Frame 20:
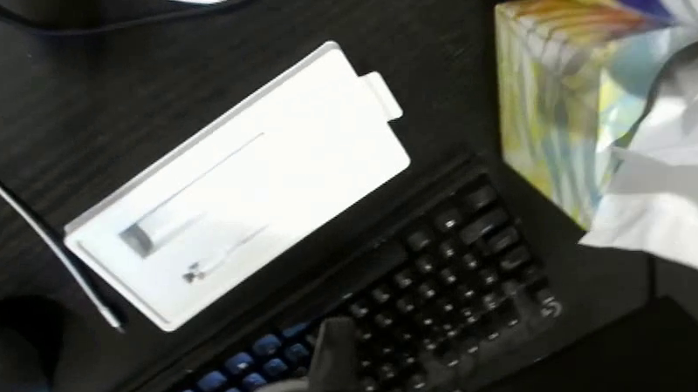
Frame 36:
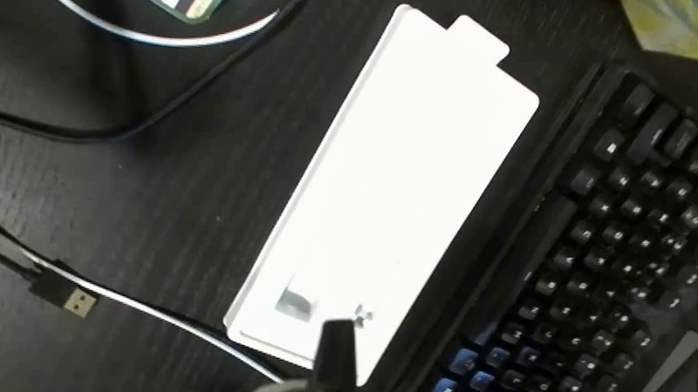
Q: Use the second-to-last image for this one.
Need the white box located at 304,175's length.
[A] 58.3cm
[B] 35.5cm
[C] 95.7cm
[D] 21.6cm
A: D
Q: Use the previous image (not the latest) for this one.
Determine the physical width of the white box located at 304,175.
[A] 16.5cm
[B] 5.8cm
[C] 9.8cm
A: C
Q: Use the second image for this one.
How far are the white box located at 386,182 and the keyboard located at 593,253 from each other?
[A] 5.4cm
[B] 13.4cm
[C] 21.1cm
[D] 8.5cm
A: B
